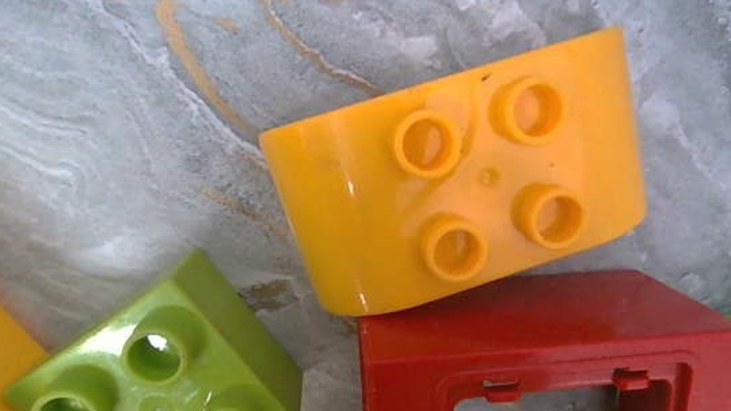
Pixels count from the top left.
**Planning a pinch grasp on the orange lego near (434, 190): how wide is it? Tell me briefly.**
Around 0.030 m, I'd say.

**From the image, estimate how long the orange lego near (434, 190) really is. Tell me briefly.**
Approximately 0.057 m.

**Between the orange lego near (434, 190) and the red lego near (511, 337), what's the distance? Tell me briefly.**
Best guess: 0.024 m.

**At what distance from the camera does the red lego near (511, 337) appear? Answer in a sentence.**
The camera is 0.079 m from the red lego near (511, 337).

